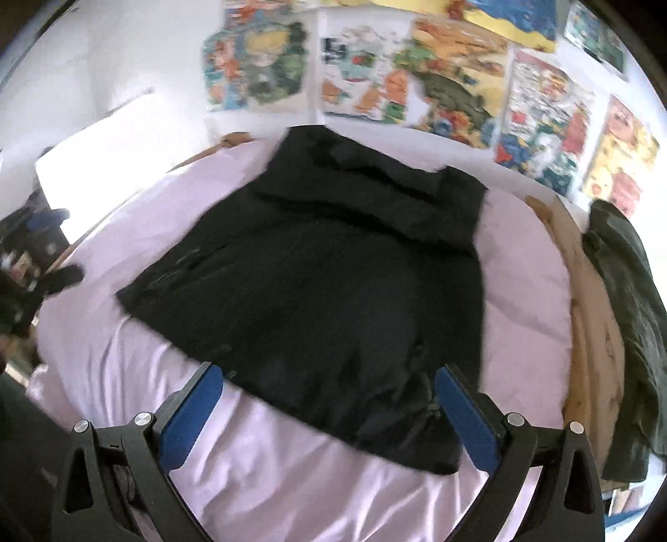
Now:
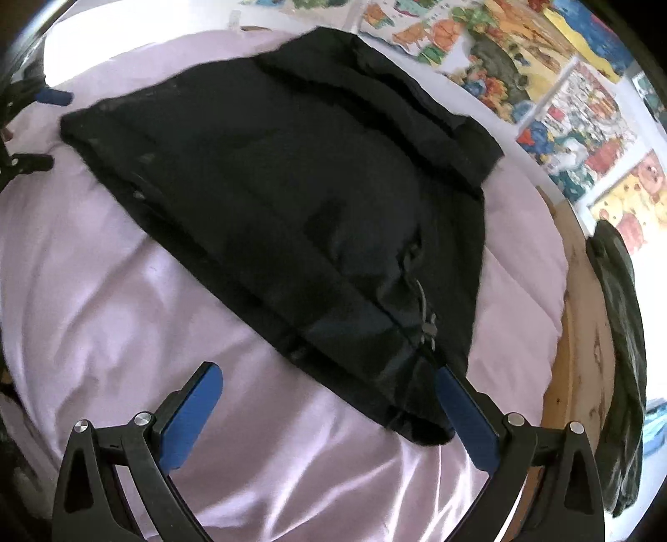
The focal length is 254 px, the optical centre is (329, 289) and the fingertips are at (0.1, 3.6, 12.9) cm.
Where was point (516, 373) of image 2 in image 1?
[523, 402]
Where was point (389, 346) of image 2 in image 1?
[406, 426]
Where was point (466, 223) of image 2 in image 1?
[462, 289]
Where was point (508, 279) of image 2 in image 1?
[507, 324]
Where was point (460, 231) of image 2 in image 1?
[456, 302]
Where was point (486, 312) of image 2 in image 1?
[490, 363]
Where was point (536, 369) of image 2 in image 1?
[545, 390]
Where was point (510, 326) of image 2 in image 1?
[513, 365]
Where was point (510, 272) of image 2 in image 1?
[510, 315]
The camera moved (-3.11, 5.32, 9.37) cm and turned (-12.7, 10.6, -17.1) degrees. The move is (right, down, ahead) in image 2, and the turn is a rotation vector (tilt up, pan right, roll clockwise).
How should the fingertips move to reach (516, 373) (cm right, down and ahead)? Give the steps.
Match in image 1: (523, 402)
Lens distortion: large, but it has little effect on this depth
With the camera's turn undone = (523, 402) rotated by (12.7, -10.6, 17.1) degrees = (420, 369)
Parallax in x = 420 - 516 = -96 px
Pixels from centre = 420 - 329 = 91 px
Depth = (focal length * move right - pixels from centre * move ahead) / parallax = (254 * (-3.11) - 91 * 9.37) / (-96) = (-789.94 - 852.67) / (-96) = -1642.61 / (-96) = 17.1 cm
Right of the camera ~ 16.5 cm
Down from the camera ~ 7.4 cm
From the fingertips = (right, down, depth) - fingertips = (16.5, 7.4, 17.1) - (0.1, 3.6, 12.9) = (16.4, 3.8, 4.2) cm
If I closed now, would that point be between the fingertips? no
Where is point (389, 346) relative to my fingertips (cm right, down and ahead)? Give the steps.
Match in image 1: (406, 426)
Lens distortion: too large to triangulate
Estimated depth ~ 11.5 cm
Right of the camera = (x - centre x) * depth / focal length = (389 - 329) * 11.5 / 254 = 2.7 cm
Down from the camera = (y - centre y) * depth / focal length = (346 - 289) * 11.5 / 254 = 2.6 cm
From the fingertips = (right, down, depth) - fingertips = (2.7, 2.6, 11.5) - (0.1, 3.6, 12.9) = (2.6, -1.0, -1.4) cm
If I closed now, would that point be between the fingertips? maybe
